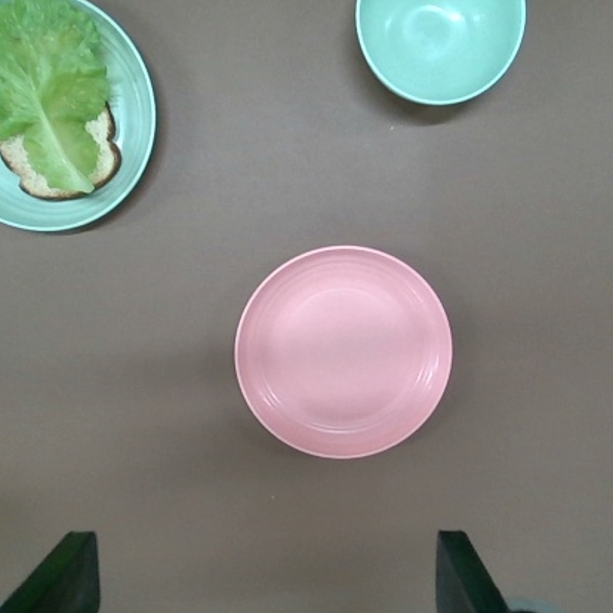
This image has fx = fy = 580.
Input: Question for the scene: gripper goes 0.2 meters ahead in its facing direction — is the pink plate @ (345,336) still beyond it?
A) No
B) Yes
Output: B) Yes
